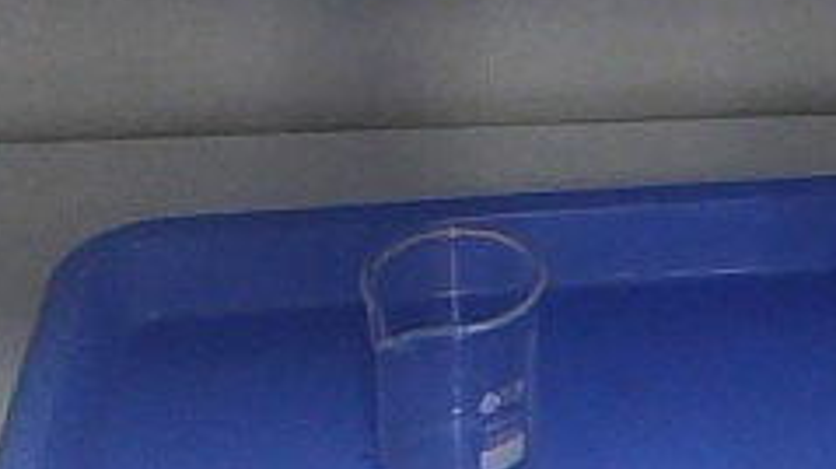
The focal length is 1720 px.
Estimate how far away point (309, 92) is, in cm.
78.0
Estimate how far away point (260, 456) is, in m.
0.576
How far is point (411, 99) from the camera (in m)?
0.788
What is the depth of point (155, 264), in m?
0.637
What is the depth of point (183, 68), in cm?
76.9
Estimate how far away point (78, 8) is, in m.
0.752
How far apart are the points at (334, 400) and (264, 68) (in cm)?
21.5
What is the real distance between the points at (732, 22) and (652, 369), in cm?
21.3
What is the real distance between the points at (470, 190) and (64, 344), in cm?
19.9
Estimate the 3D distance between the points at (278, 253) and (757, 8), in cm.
25.3
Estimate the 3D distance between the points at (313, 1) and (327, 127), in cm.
6.1
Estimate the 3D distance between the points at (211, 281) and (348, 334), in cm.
5.6
